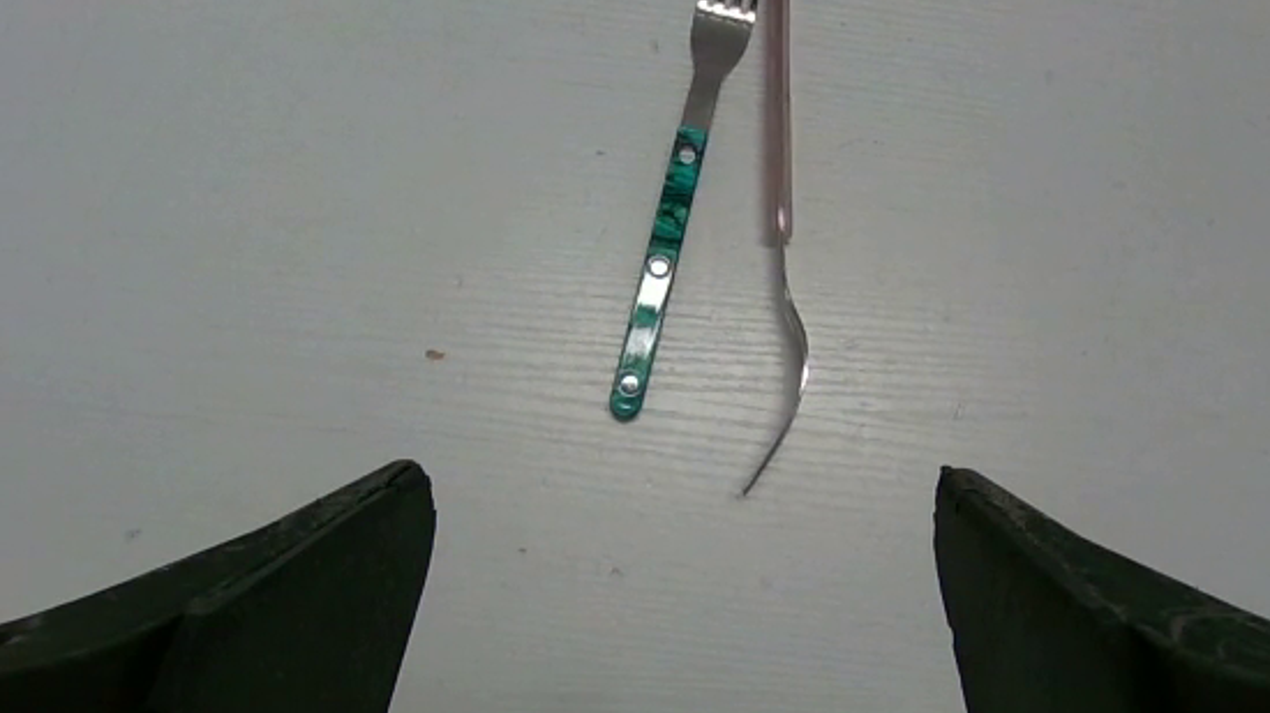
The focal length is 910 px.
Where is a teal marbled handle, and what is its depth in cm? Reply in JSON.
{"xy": [661, 264], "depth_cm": 34.3}
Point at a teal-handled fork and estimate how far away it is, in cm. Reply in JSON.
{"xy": [721, 28], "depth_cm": 37.0}
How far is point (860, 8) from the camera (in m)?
0.379
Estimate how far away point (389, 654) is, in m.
0.132
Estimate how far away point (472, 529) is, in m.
0.325
